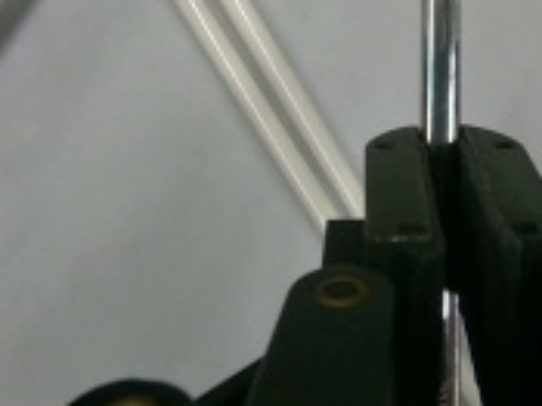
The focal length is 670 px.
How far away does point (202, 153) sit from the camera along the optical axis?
168 millimetres

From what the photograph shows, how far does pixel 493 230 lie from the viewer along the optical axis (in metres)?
0.075

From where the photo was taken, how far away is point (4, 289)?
6.73 inches

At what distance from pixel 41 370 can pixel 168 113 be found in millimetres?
66

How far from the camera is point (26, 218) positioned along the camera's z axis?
0.171 m

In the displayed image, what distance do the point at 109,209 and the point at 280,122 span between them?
1.79 inches

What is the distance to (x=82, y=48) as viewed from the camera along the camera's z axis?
0.172 m

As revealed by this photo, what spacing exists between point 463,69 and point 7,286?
12.1cm

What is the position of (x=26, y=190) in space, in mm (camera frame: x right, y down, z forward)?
(-57, -4, 172)

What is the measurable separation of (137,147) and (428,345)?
11.1cm

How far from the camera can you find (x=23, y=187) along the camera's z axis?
17.2 centimetres

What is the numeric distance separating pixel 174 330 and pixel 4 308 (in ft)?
0.131

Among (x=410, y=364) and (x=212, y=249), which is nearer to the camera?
(x=410, y=364)

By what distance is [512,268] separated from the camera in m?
0.070

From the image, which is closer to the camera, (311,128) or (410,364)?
(410,364)

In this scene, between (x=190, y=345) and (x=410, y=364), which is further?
(x=190, y=345)

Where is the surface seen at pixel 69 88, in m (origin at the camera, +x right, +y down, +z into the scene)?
(-0.048, -0.029, 0.172)

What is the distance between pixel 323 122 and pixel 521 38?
0.180ft

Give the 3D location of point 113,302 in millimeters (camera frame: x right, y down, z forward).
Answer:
(-36, 23, 168)

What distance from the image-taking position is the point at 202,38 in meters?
0.168

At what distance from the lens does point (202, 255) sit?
166 millimetres
